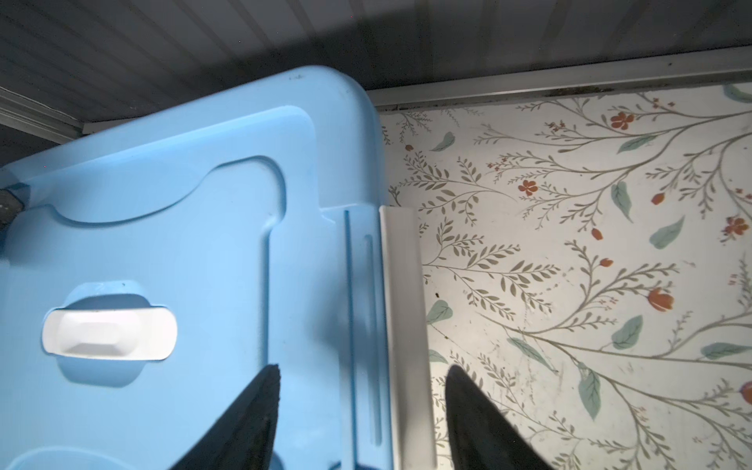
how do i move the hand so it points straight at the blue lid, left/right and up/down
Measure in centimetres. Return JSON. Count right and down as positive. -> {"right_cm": -7.9, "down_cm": -3.4}
